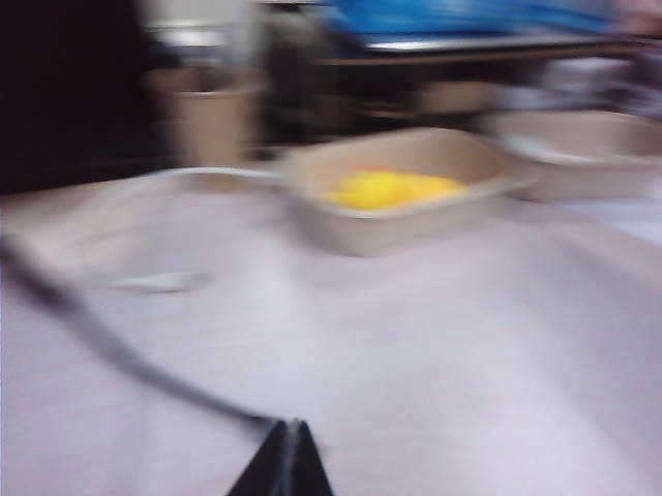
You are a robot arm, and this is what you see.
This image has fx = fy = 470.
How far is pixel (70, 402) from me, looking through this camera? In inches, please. 9.4 in.
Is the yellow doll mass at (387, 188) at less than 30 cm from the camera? No.
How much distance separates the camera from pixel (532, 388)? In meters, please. 0.259 m.
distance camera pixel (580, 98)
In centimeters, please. 51.1 cm.
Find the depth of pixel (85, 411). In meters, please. 0.234 m.
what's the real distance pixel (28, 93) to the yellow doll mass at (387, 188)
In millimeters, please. 252 mm.
